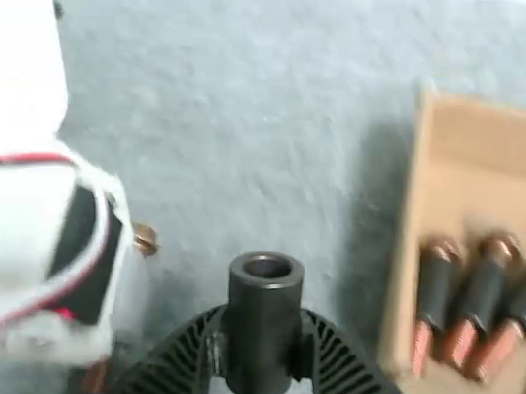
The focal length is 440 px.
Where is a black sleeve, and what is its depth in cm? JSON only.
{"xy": [264, 318], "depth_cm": 10.6}
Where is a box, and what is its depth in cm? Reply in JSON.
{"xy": [471, 146], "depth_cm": 24.7}
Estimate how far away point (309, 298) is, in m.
0.20
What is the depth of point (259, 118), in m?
0.28
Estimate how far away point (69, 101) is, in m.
0.27
